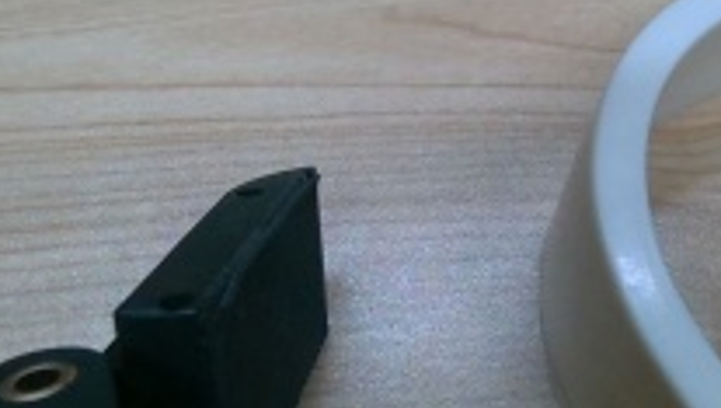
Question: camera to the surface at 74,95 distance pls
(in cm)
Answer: 13.0 cm

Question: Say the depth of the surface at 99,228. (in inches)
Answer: 4.6 in

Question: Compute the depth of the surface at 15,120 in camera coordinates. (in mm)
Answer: 128 mm

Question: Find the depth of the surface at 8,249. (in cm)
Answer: 11.7 cm

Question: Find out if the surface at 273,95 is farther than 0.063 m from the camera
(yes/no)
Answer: yes

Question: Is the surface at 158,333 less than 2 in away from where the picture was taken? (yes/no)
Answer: no

